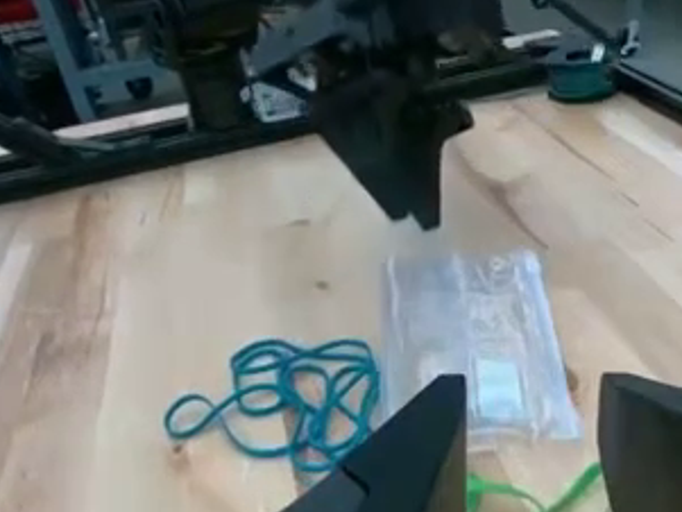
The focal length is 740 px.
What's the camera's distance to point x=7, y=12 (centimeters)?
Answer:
Around 295.9 centimeters.
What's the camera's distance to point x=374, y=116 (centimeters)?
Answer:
Around 39.9 centimeters.
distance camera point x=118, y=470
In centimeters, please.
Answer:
Around 35.7 centimeters.
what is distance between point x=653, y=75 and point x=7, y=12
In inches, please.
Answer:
Around 112.7 inches.
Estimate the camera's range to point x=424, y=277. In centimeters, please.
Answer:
Around 44.9 centimeters.
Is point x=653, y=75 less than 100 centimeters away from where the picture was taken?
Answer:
Yes.
